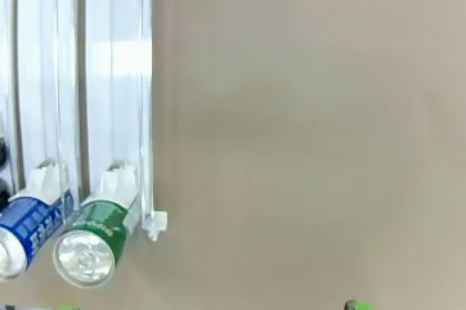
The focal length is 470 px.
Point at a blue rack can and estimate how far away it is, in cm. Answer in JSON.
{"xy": [13, 237], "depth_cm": 35.5}
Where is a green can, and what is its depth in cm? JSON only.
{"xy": [90, 247], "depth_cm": 35.6}
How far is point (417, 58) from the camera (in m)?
0.450
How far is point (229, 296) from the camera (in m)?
0.529
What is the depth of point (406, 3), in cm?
43.4
